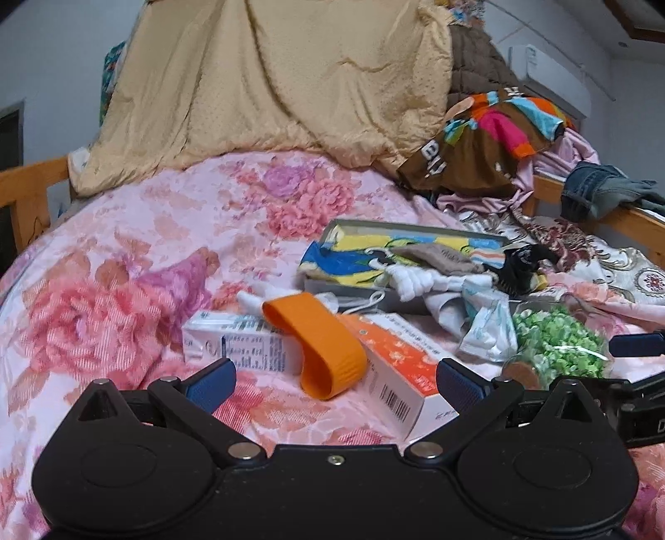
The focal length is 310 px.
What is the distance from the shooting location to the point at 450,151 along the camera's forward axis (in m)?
0.743

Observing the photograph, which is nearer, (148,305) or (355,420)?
(355,420)

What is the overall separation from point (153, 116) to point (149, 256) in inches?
29.26

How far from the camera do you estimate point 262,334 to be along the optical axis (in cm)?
25.5

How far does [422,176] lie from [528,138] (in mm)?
313

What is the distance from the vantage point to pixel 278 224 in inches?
24.42

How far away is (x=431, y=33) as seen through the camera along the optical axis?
72.4cm

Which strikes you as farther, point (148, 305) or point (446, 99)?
point (446, 99)

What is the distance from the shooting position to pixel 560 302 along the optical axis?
312mm

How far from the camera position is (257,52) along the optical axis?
82.5 centimetres

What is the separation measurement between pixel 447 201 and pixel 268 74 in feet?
2.328

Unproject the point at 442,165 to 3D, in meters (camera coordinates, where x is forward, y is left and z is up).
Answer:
(0.753, -0.282, 0.322)

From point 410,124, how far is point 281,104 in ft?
1.324

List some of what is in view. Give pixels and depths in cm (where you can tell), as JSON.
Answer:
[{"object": "orange band", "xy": [320, 349]}, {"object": "beige quilt", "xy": [270, 83], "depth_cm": 84.4}, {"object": "black sock", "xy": [524, 266], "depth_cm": 35.5}, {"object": "white sock", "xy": [416, 283], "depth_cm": 32.9}, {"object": "grey sock", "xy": [437, 258], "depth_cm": 34.0}, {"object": "shallow grey box", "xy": [353, 227], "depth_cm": 59.2}]

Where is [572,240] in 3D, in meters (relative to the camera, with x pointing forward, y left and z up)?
(0.447, -0.433, 0.084)

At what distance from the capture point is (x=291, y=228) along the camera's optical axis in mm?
639

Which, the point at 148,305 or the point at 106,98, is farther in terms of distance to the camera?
the point at 106,98

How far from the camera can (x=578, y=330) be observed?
10.64 inches
